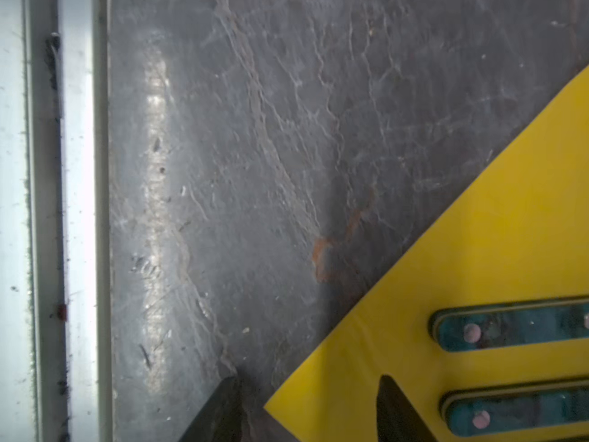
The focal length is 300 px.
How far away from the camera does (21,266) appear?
9.3 cm

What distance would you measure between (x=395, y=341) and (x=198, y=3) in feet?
0.396

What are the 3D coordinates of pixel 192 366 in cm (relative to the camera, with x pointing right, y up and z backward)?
(-3.3, -4.4, -10.0)

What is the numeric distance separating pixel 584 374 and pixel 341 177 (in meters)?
0.120

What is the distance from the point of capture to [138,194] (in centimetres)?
9.5

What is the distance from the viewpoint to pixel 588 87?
10.6 centimetres

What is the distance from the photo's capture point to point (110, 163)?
0.094 metres

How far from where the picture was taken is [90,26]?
91 millimetres

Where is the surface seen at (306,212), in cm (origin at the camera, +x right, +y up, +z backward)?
(0.4, 0.2, -10.1)

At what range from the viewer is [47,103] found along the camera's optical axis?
0.300 feet

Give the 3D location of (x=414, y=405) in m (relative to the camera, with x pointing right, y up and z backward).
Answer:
(0.044, -0.063, -0.108)

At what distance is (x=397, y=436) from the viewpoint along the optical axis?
0.071 meters

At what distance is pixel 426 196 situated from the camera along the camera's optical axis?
0.343 ft

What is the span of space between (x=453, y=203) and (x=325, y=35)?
0.068 metres

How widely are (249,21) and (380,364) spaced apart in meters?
0.115

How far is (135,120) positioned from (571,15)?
0.153 metres

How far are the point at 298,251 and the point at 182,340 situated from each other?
0.046 m

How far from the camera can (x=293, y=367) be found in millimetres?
103
